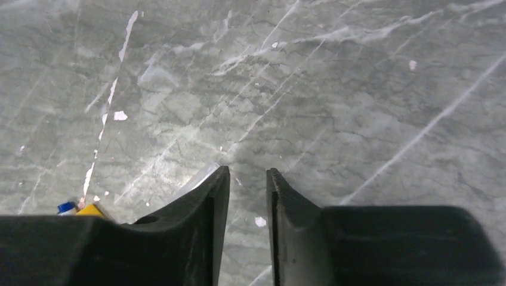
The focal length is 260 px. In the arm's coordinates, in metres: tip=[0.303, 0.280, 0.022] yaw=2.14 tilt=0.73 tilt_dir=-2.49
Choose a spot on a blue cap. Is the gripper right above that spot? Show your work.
Blue cap: pixel (65, 207)
Where the gripper would land: (250, 168)
Offset right in the picture ≈ -0.122 m
Offset up in the picture ≈ -0.027 m
Picture right, in the arm's axes = (cos(yaw), sin(yaw)) = (cos(2.14), sin(2.14)) = (-0.539, 0.842)
Picture up, in the arm's axes = (-sin(yaw), cos(yaw)) = (-0.842, -0.539)
Move = offset right × picture right + offset up × picture up = -0.122 × (-0.539, 0.842) + (-0.027) × (-0.842, -0.539) = (0.088, -0.088) m
Goal = tip + move = (0.303, 0.280) + (0.088, -0.088) = (0.391, 0.192) m
Length of the move = √(0.088² + (-0.088)²) = 0.124 m
Lined up (within 0.02 m)? 0.124 ≥ 0.02, so no
